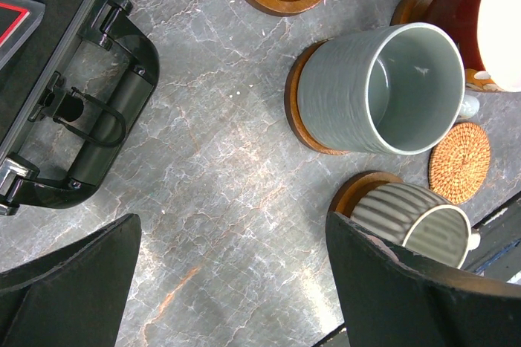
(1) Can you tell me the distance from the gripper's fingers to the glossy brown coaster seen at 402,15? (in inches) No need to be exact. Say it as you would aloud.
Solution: Eleven inches
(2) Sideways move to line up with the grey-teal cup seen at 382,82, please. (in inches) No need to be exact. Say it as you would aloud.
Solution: Right six inches
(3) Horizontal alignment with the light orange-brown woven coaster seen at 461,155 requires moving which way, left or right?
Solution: Right
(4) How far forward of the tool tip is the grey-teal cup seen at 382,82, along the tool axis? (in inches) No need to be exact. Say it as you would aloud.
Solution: Seven inches
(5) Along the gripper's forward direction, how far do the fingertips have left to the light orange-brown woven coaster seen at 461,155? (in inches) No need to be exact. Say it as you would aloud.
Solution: Seven inches
